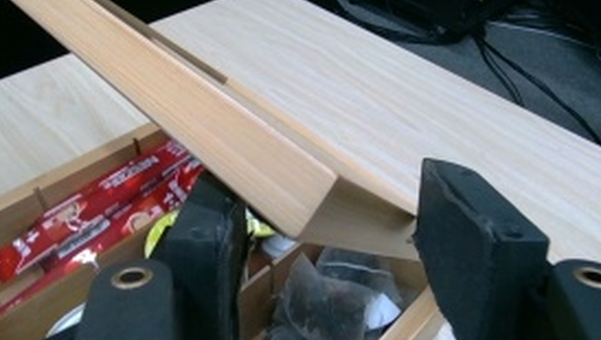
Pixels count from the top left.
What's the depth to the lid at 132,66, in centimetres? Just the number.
9.4

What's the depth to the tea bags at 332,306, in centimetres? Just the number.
25.3

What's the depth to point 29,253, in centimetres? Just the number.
25.6

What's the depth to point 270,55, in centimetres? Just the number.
54.7

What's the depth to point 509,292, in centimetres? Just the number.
7.3

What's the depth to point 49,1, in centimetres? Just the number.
11.7

